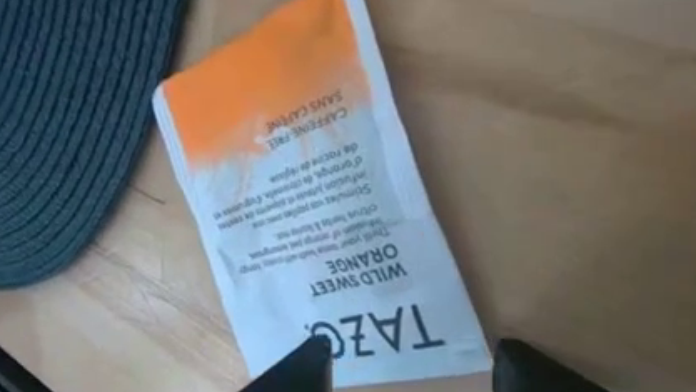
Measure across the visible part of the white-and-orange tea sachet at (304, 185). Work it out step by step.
Physical span: about 7.2 cm
Edge pixels: (249, 30), (375, 383)
Span in pixels = sqrt((375 - 249)^2 + (383 - 30)^2) = 375 px
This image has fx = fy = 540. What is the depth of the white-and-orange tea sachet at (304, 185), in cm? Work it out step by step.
Distance = focal length * physical span / span in pixels = 540 * 7.2 / 375 = 10.4 cm
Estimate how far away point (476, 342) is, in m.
0.10
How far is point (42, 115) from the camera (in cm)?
13.9
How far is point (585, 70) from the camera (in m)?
0.07
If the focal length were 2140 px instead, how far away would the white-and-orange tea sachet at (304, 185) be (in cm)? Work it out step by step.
Distance = focal length * physical span / span in pixels = 2140 * 7.2 / 375 = 41.1 cm
